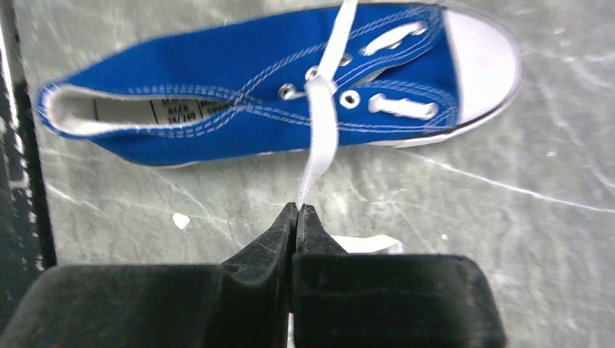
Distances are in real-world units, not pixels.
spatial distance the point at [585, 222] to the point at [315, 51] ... 253 millimetres
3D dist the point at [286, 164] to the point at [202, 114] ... 63 millimetres
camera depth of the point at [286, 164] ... 207 millimetres
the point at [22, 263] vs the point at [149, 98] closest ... the point at [149, 98]
